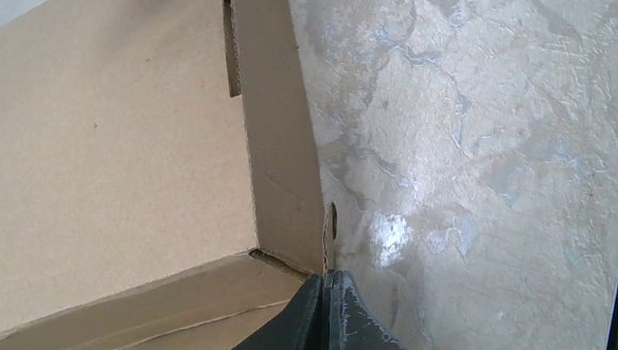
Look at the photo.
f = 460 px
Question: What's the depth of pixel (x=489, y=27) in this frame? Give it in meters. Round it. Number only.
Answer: 0.21

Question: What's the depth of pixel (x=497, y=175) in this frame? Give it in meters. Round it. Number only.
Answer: 0.18

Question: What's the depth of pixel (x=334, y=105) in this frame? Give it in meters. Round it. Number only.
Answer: 0.23

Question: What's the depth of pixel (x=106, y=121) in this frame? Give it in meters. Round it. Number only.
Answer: 0.20

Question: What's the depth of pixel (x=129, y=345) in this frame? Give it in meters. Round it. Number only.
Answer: 0.20

